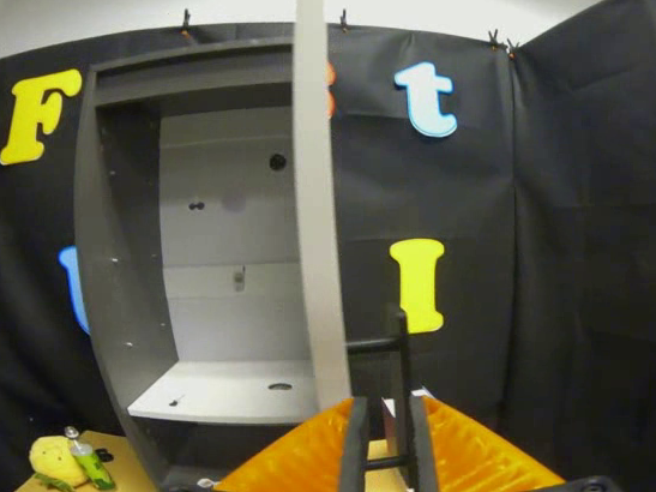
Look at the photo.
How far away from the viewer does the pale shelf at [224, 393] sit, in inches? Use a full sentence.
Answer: The estimated depth of the pale shelf at [224, 393] from the camera is 24.0 inches.
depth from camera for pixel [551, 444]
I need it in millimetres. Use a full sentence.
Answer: Seen from the camera, pixel [551, 444] lies at a depth of 955 millimetres.
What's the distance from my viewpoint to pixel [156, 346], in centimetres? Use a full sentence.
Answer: The depth of pixel [156, 346] is 68.7 centimetres.
